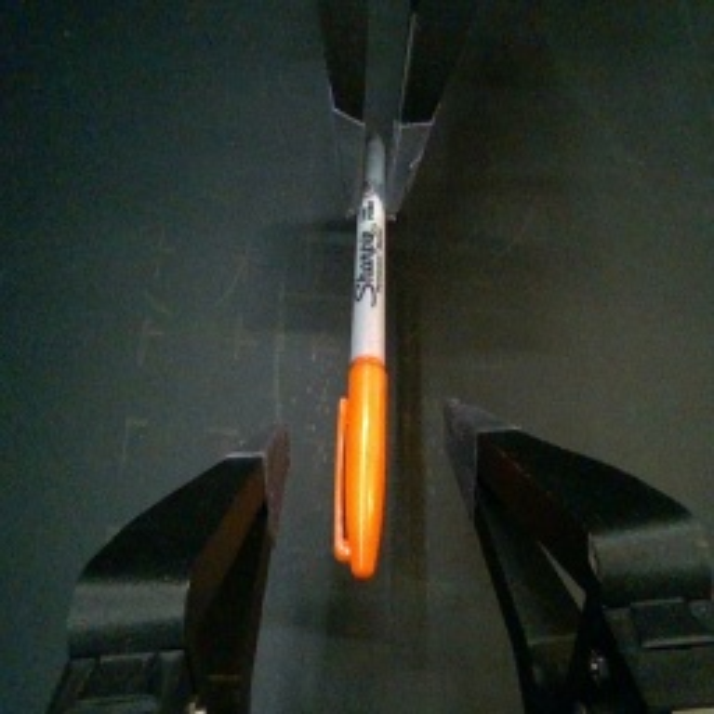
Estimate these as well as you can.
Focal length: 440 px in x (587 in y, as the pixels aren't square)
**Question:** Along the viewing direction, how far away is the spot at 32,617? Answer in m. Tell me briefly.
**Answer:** The spot at 32,617 sits 0.178 m from the camera.

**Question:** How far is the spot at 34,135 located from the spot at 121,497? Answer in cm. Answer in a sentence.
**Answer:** Taking depth into account, the spot at 34,135 and the spot at 121,497 are 16.4 cm apart.

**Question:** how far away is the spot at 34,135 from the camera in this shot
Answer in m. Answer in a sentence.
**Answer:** The camera is separated from the spot at 34,135 by 0.237 m.

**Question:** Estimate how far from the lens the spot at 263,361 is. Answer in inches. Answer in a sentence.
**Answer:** In this image, the depth of the spot at 263,361 is roughly 8.0 in.

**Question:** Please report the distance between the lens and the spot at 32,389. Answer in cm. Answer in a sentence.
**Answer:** From where the picture was taken, the spot at 32,389 is about 20.1 cm away.

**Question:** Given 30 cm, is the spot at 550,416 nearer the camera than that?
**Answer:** yep

